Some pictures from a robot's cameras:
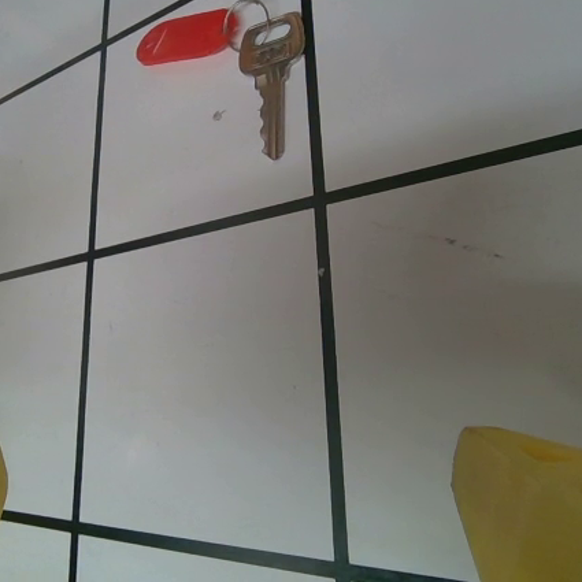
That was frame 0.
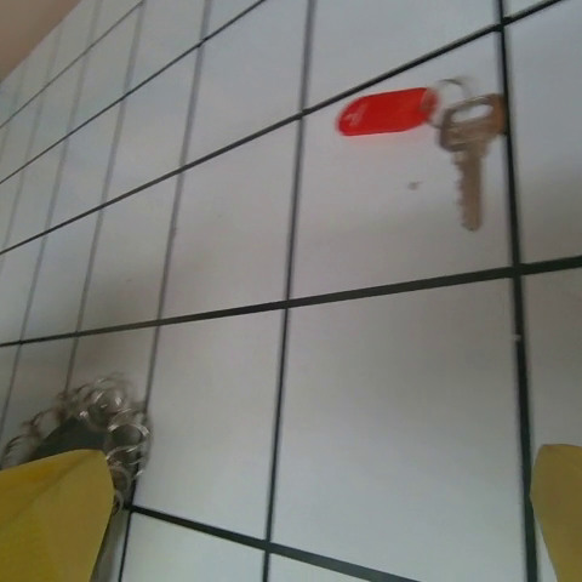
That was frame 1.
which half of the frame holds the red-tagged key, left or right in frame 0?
left

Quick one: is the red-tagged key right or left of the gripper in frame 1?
right

